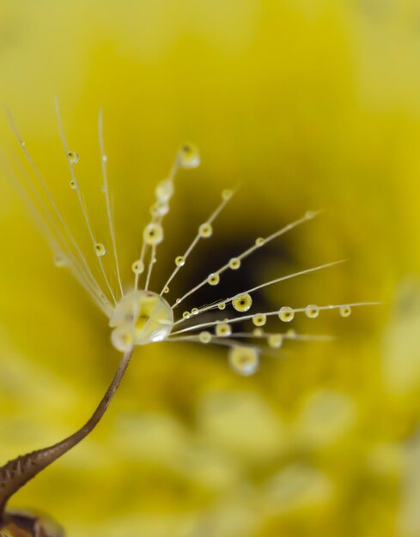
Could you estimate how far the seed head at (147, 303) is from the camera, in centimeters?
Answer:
Maybe 3.2 cm.
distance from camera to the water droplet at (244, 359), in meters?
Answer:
Approximately 0.031 m.
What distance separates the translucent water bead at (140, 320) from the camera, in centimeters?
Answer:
Roughly 3.2 cm.
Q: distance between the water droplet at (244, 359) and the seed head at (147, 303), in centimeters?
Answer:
approx 0.3 cm
